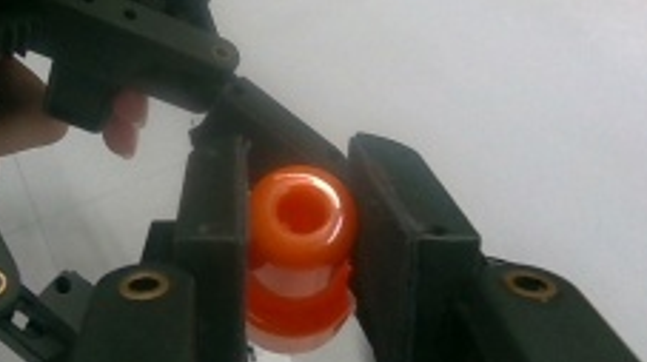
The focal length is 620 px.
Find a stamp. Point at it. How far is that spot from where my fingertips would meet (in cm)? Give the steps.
Where the fingertips would meet: at (292, 189), depth ≈ 11.2 cm
Stamp: at (297, 252), depth ≈ 9.3 cm
Forward = object depth - fingertip depth = 9.3 - 11.2 = -1.9 cm
Right of the fingertips ≈ -0.1 cm
Down from the fingertips ≈ 0.8 cm
Straight-line distance = sqrt(forward^2 + right^2 + down^2) = sqrt((-1.9)^2 + (-0.1)^2 + 0.8^2) = 2.1 cm
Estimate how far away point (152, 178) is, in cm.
29.4
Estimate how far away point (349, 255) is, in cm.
9.6
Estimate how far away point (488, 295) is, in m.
0.067
